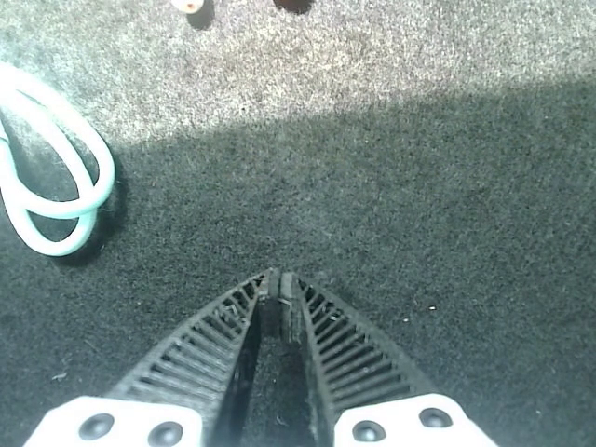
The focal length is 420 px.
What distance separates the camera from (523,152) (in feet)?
0.457

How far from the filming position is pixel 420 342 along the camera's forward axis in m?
0.139

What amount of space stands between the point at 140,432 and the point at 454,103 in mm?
131

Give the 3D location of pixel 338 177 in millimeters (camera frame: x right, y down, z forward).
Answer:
(10, -16, 147)

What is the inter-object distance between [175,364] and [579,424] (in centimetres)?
12.6

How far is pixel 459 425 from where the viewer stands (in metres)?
0.074

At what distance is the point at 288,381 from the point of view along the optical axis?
0.481ft

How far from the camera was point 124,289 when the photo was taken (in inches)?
6.04

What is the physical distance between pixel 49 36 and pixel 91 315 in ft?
0.366

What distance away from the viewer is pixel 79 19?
0.547 ft

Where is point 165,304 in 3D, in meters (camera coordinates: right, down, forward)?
(-0.052, 0.029, 0.151)

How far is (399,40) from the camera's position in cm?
14.8

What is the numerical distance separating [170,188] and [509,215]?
0.388 ft

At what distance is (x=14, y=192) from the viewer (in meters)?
0.154

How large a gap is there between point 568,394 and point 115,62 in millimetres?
197

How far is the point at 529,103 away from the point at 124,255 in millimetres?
151

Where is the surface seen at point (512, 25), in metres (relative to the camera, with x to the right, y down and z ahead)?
(0.069, -0.068, 0.143)

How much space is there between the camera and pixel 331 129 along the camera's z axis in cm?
14.9
